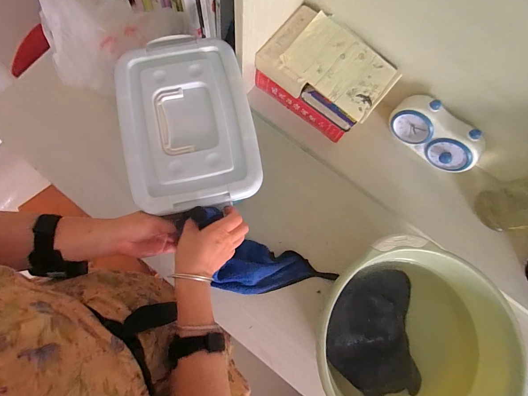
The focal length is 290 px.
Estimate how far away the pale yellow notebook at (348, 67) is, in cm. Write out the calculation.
Edge pixels: (298, 35), (382, 99)
Actual size ≈ 19.3 cm
Apparent size = √((382 - 298)² + (99 - 35)²) = 106 px
Distance = focal length × actual size / apparent size = 290 × 19.3 / 106 = 52.8 cm
